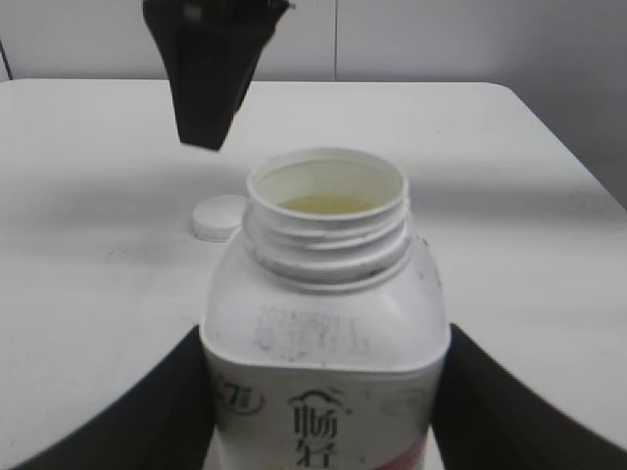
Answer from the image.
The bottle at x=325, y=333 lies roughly 2.6cm from the fingertips.
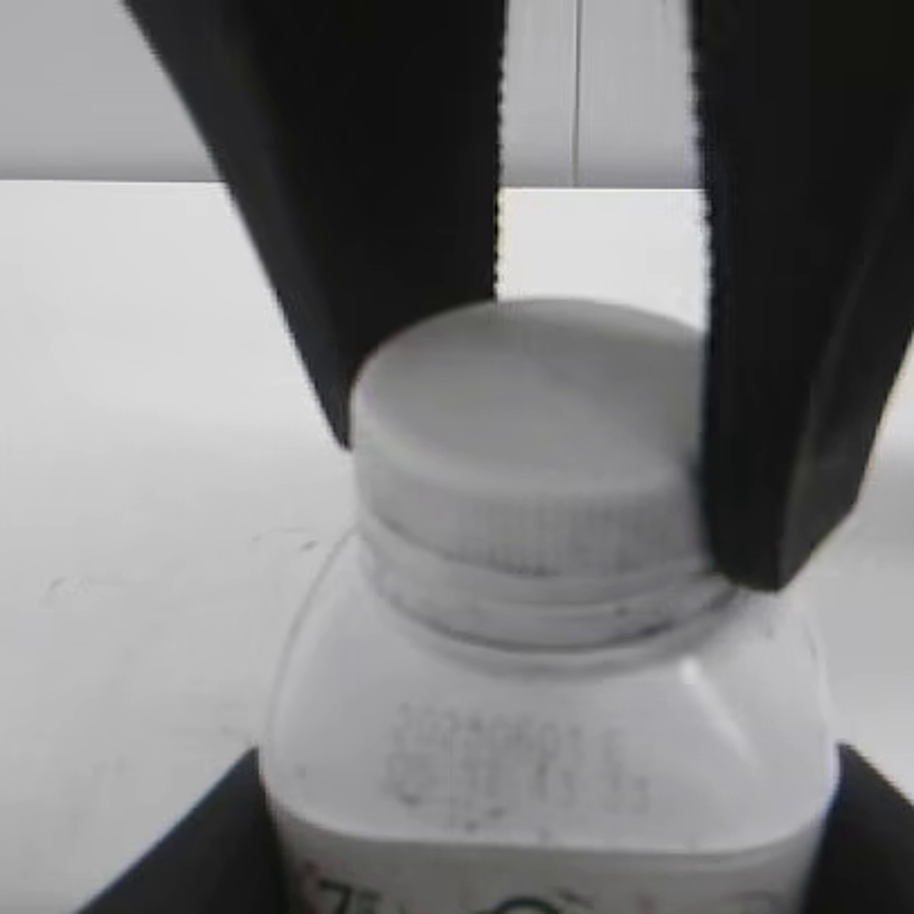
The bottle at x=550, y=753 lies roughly 2.6cm from the fingertips.
